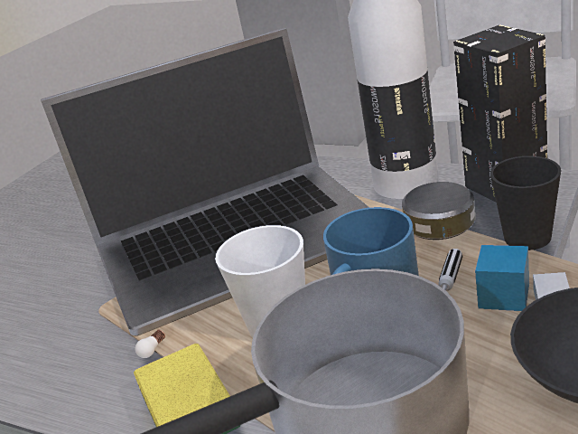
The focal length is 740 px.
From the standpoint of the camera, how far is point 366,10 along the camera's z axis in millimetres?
845

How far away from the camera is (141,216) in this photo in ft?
3.213

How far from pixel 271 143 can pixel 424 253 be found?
29.4 cm

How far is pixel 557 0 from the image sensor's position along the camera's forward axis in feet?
7.239

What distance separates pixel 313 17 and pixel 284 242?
228.6cm

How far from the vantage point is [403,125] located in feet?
2.948

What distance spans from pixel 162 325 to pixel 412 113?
1.273ft

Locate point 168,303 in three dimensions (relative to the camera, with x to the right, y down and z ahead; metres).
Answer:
(-0.133, 0.095, 0.820)

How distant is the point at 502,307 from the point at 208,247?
36.8 centimetres

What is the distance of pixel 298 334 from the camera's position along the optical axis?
662mm

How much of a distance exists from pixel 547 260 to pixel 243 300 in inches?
12.85

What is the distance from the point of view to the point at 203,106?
966 millimetres

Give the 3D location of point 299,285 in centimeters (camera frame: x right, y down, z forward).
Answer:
(1.0, 6.6, 71.7)

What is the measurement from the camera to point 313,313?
2.180 feet

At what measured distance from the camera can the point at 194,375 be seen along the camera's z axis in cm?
67.6

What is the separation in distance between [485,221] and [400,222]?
16.3cm

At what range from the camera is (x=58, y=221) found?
108.5 centimetres

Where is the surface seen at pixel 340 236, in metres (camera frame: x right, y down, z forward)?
(0.055, 0.020, 0.772)
